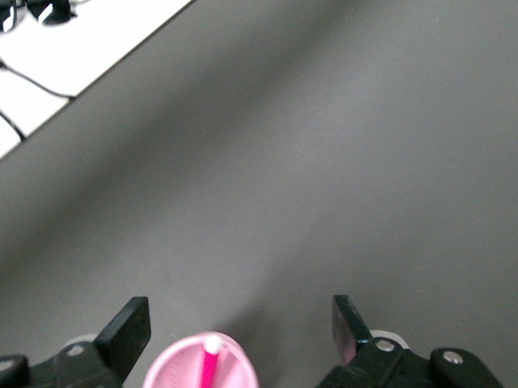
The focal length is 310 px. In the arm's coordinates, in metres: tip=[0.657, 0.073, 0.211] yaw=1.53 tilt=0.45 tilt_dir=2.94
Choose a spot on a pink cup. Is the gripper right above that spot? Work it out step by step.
Pink cup: at (176, 368)
Spot straight below the gripper: (240, 314)
Error right in the picture ≈ -0.058 m
Error up in the picture ≈ -0.046 m
Picture right, in the arm's axes = (cos(yaw), sin(yaw)) = (cos(1.53), sin(1.53)) = (0.041, 0.999)
Picture up, in the arm's axes = (-sin(yaw), cos(yaw)) = (-0.999, 0.041)
Move = error right × picture right + error up × picture up = -0.058 × (0.041, 0.999) + (-0.046) × (-0.999, 0.041) = (0.044, -0.060) m
Target = tip + move = (0.657, 0.073) + (0.044, -0.060) = (0.701, 0.013) m
Length of the move = √(0.044² + (-0.060)²) = 0.074 m
Lined up (within 0.02 m)? 0.074 ≥ 0.02, so no
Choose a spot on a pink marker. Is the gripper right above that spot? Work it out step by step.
Pink marker: at (213, 343)
Spot straight below the gripper: (240, 314)
Error right in the picture ≈ -0.021 m
Error up in the picture ≈ -0.021 m
Picture right, in the arm's axes = (cos(yaw), sin(yaw)) = (cos(1.53), sin(1.53)) = (0.041, 0.999)
Picture up, in the arm's axes = (-sin(yaw), cos(yaw)) = (-0.999, 0.041)
Move = error right × picture right + error up × picture up = -0.021 × (0.041, 0.999) + (-0.021) × (-0.999, 0.041) = (0.020, -0.022) m
Target = tip + move = (0.657, 0.073) + (0.020, -0.022) = (0.677, 0.051) m
Length of the move = √(0.020² + (-0.022)²) = 0.030 m
Lined up (within 0.02 m)? 0.030 ≥ 0.02, so no
